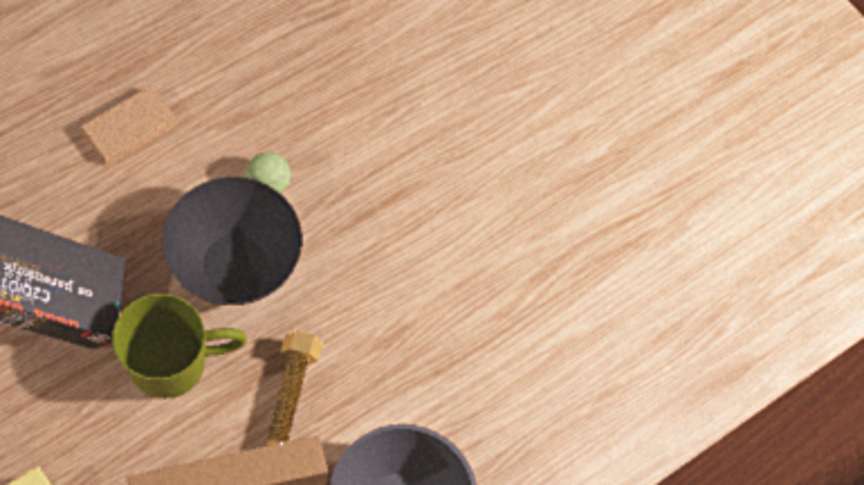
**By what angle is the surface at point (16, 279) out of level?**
Roughly 39 degrees

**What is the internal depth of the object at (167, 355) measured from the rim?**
Roughly 6.6cm

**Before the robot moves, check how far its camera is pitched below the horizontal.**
Roughly 64 degrees

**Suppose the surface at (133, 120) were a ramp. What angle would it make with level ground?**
Roughly 0 degrees

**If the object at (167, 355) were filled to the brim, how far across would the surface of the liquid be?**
Roughly 7.6cm

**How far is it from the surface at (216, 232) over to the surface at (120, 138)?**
Roughly 13.5cm

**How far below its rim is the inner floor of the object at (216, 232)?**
Roughly 5.5cm

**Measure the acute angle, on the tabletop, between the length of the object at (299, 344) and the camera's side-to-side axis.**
Roughly 78 degrees

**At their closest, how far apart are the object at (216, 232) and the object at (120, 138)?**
Roughly 10.0cm

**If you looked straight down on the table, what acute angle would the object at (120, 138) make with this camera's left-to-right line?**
Roughly 38 degrees

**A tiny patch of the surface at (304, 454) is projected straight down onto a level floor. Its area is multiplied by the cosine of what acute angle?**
Roughly 0 degrees

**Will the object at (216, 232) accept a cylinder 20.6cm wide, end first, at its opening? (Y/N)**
N

